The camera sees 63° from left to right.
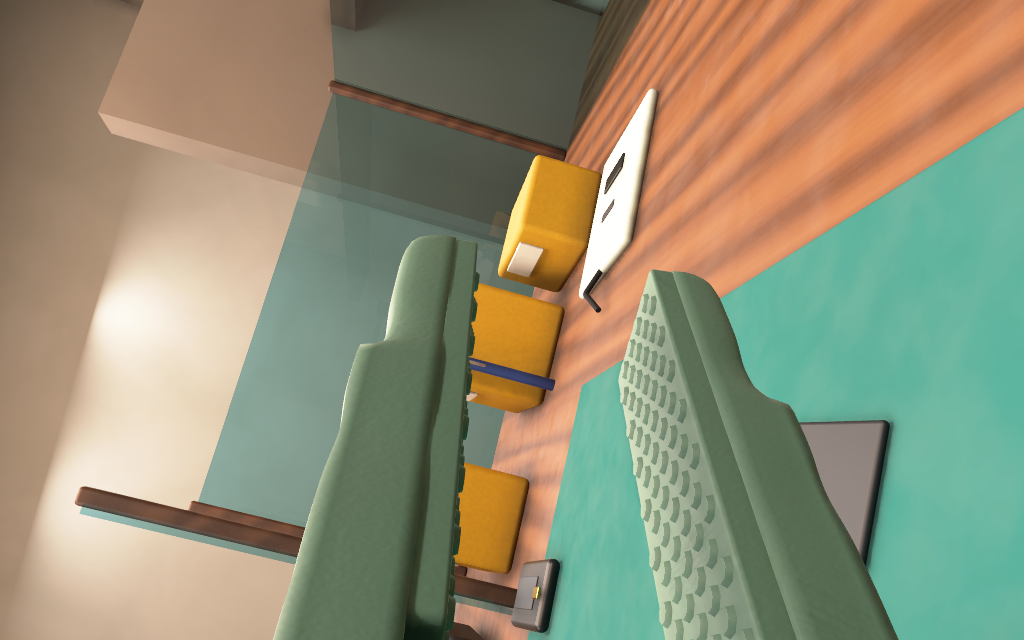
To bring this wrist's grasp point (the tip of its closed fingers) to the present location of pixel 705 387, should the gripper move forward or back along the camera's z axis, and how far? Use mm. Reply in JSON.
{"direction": "back", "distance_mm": 43}

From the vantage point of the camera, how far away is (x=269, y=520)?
49.44 inches

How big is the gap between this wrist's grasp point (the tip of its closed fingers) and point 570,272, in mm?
929

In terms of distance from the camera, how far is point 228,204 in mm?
2515

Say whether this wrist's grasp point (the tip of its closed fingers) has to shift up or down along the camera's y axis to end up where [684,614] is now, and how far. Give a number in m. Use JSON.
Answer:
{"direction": "down", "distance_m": 0.040}

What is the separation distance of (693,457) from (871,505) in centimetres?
22.4

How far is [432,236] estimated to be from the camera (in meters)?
0.12

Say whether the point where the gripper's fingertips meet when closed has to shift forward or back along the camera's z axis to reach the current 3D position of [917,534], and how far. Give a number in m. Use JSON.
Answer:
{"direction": "forward", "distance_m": 0.118}

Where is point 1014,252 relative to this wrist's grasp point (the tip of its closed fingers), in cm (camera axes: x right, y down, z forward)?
(14.7, -1.2, 10.9)

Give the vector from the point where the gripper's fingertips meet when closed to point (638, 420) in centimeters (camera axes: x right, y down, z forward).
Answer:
(1.2, 2.3, -2.3)

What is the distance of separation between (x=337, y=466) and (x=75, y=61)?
9.503 feet

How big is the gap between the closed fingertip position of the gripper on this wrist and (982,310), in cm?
18.3

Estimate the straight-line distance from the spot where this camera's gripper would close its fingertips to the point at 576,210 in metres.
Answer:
0.88

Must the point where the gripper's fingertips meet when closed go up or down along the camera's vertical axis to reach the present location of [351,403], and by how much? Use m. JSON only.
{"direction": "down", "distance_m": 0.017}

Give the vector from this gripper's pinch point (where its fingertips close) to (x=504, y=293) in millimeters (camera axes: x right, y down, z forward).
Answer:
(-16, -25, 894)

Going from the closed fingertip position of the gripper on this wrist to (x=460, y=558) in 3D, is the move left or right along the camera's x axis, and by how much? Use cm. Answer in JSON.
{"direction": "left", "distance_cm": 6.4}

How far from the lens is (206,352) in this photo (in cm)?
240.3

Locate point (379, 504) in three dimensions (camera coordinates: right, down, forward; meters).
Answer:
(-0.012, 0.017, 0.076)

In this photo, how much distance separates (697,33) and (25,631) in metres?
2.27

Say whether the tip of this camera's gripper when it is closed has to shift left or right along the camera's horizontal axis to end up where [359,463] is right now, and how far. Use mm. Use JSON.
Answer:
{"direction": "left", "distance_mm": 21}
